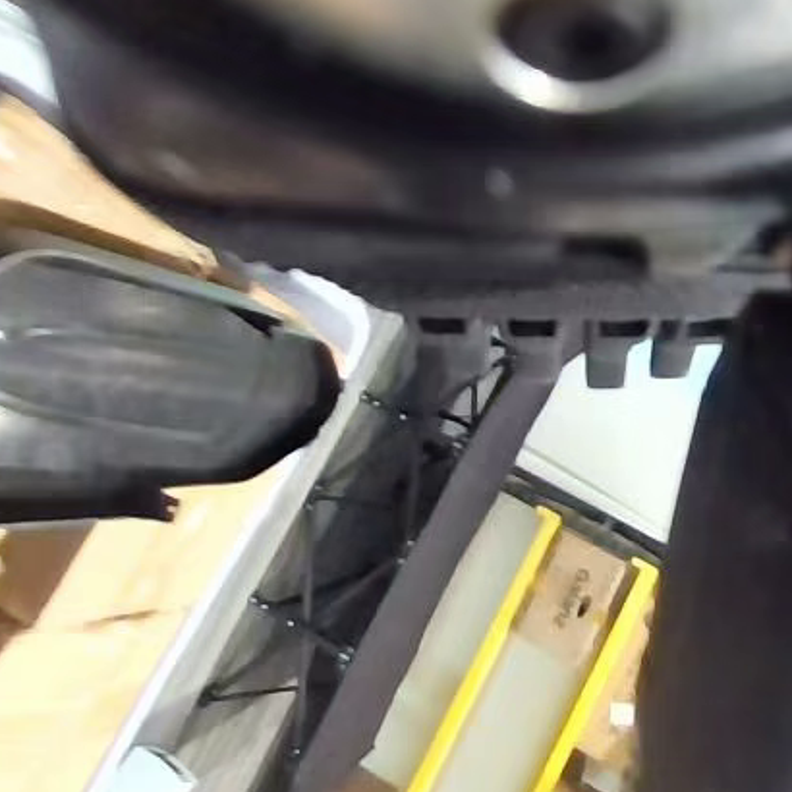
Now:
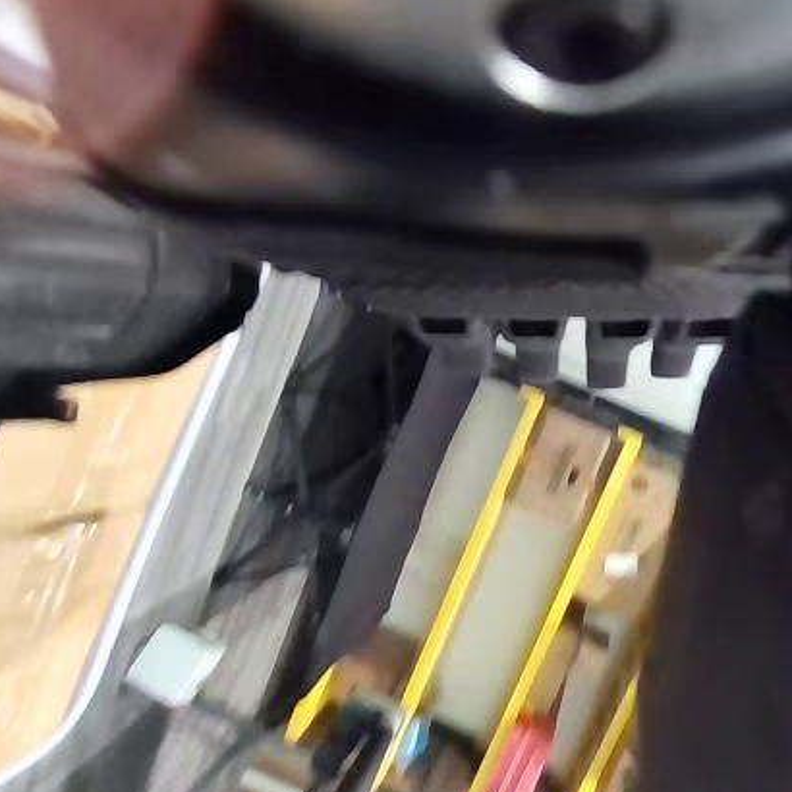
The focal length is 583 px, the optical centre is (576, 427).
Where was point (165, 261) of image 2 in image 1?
[266, 379]
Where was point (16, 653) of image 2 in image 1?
[41, 753]
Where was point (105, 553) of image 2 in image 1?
[144, 654]
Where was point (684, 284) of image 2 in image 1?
on the gripper
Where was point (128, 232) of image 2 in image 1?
[248, 355]
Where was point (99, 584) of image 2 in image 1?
[131, 686]
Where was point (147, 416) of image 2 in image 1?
[216, 518]
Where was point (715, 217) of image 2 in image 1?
on the gripper
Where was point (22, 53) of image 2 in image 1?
hidden
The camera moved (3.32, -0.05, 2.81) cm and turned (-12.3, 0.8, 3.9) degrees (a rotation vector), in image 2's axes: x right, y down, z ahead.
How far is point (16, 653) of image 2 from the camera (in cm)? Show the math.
Same point in image 1: (41, 753)
Lens distortion: small
With the camera's turn undone = (41, 753) rotated by (12.3, -0.8, -3.9) degrees = (95, 639)
Shift in x = 95 - 16 = 79 px
Pixels from centre = 95 - 576 = -481 px
Depth = (focal length * move right - pixels from centre * move ahead) / shift = (583 * 3.32 - (-481) * 2.81) / 79 = (1935.56 - (-1351.61)) / 79 = 3287.17 / 79 = 41.6 cm
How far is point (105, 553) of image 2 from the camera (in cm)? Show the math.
Same point in image 1: (144, 654)
Lens distortion: small
With the camera's turn undone = (144, 654) rotated by (12.3, -0.8, -3.9) degrees = (170, 548)
Shift in x = 170 - 105 = 65 px
Pixels from centre = 170 - 576 = -406 px
Depth = (focal length * move right - pixels from centre * move ahead) / shift = (583 * 3.32 - (-406) * 2.81) / 65 = (1935.56 - (-1140.86)) / 65 = 3076.42 / 65 = 47.3 cm
